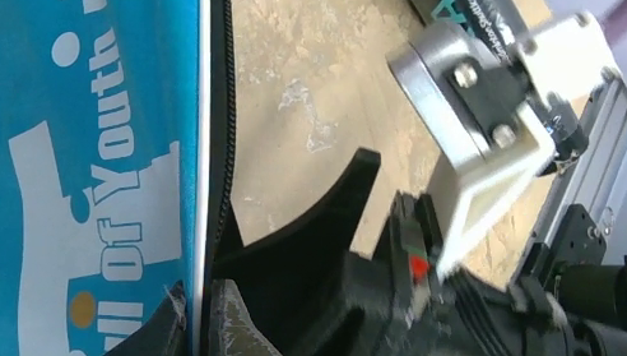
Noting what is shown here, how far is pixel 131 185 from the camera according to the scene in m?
0.153

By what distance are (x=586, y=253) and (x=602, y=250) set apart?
0.110 feet

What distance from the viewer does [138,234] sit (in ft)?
0.487

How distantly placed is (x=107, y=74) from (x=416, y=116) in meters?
0.348

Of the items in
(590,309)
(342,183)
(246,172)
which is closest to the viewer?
(342,183)

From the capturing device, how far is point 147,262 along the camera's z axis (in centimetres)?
14.5

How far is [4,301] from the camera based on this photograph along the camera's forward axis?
0.642 ft

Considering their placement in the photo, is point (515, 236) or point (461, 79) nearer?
point (461, 79)

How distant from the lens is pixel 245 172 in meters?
0.364

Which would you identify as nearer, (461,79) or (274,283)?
(461,79)

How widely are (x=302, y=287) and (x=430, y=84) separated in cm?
11.6

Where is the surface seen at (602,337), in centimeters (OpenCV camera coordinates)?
(9.7, 5.5, 19.8)

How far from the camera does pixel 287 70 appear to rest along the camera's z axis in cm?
39.8

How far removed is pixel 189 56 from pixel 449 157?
7.8cm

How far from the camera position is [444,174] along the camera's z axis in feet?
0.555

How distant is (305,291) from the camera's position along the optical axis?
239mm

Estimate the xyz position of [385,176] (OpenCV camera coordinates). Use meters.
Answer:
(0.055, -0.001, 0.449)

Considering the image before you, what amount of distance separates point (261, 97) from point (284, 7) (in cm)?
7.4

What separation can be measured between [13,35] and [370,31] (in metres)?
0.299

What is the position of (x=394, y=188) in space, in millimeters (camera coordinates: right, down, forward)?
(63, 9, 454)

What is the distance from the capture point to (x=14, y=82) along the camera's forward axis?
0.216 metres

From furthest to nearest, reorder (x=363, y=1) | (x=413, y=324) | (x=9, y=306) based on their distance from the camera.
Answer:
(x=363, y=1), (x=9, y=306), (x=413, y=324)

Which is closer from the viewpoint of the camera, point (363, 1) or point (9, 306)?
point (9, 306)
